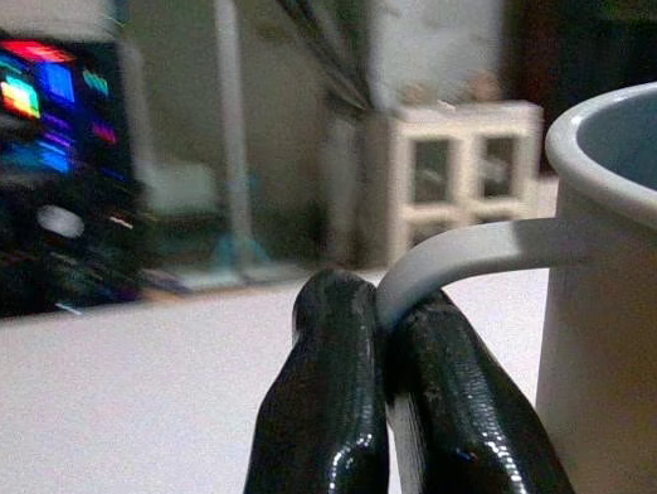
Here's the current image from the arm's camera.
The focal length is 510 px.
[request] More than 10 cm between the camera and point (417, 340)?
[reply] No.
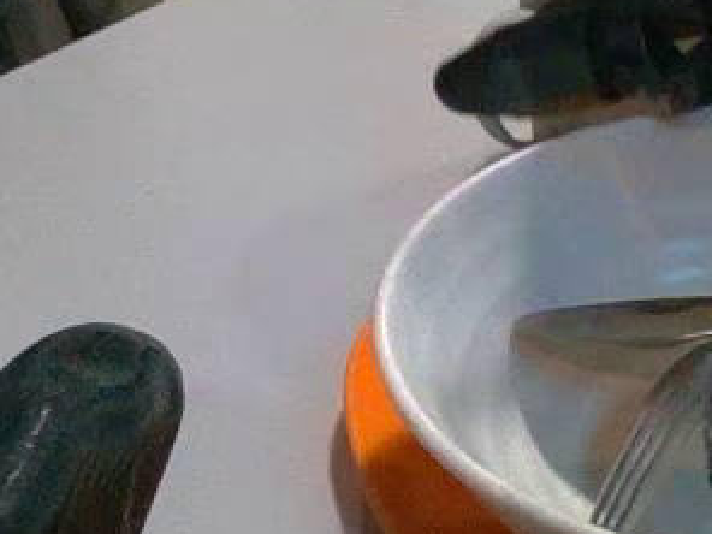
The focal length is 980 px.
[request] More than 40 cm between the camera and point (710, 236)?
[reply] No.
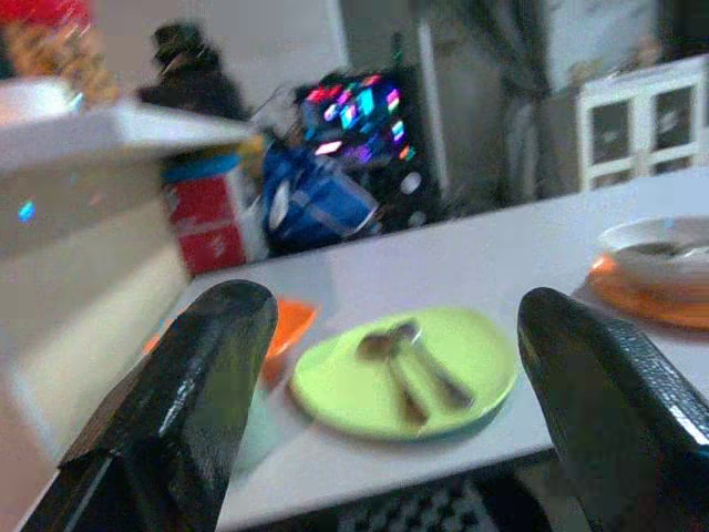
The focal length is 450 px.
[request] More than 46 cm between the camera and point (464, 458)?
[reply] No.
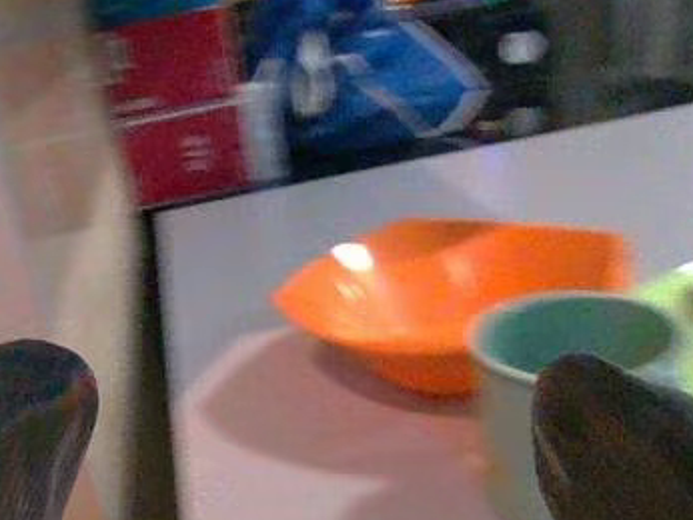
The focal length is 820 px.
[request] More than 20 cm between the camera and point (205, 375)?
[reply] Yes.
